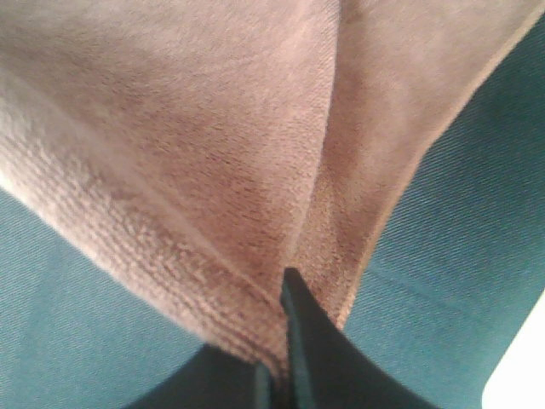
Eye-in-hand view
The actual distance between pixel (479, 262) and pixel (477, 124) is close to 85 mm.
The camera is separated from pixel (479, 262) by 267 mm.
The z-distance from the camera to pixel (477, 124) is 254 mm.
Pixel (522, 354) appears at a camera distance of 272 mm.
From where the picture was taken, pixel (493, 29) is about 244 mm away.
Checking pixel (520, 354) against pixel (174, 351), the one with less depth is pixel (520, 354).
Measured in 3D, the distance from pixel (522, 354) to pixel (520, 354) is 1 mm.
